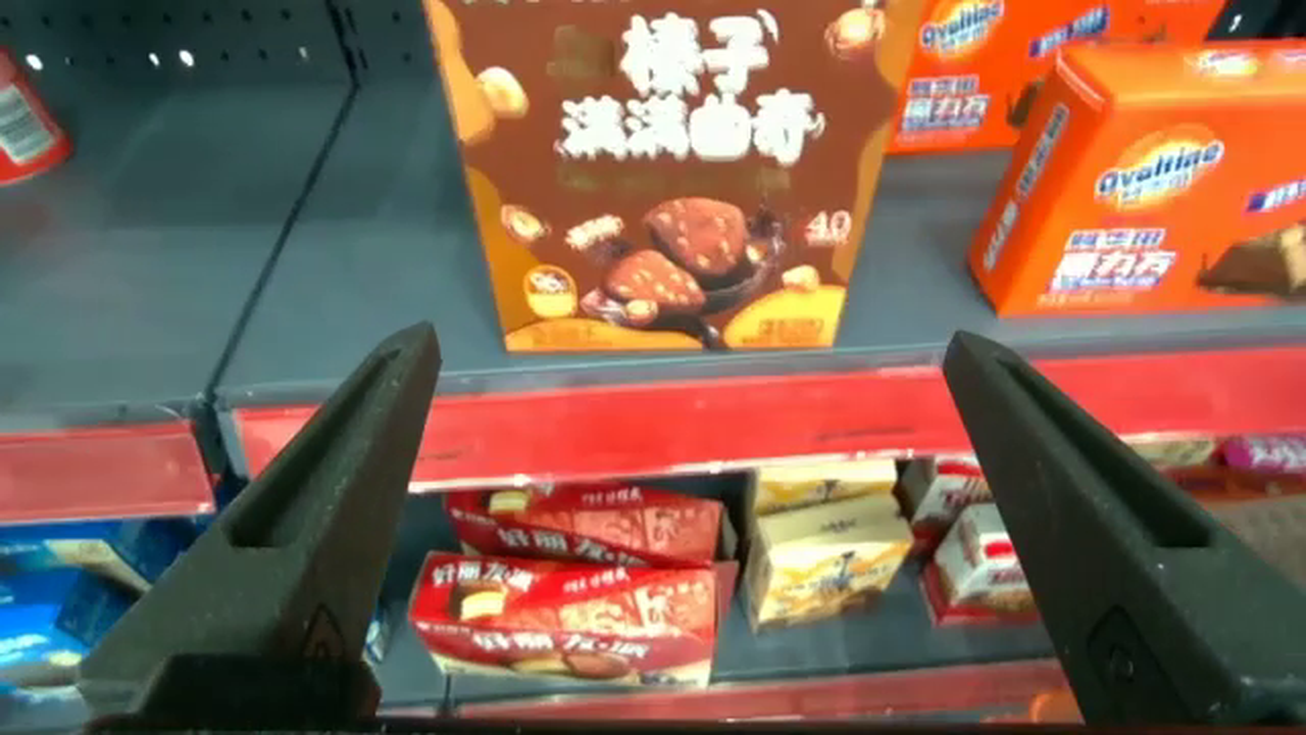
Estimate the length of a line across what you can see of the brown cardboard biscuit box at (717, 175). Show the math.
True size ≈ 13.4 cm
Endpoints: (466, 175), (876, 175)
Apparent size = 876 - 466 = 410 px
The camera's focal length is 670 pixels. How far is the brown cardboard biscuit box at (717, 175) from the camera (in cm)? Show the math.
Distance = focal length * true size / apparent size = 670 * 13.4 / 410 = 21.9 cm
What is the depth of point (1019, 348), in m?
0.28
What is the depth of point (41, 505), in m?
0.28
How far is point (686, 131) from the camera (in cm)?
20.6
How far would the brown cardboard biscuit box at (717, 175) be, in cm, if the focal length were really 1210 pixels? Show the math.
Distance = focal length * true size / apparent size = 1210 * 13.4 / 410 = 39.5 cm
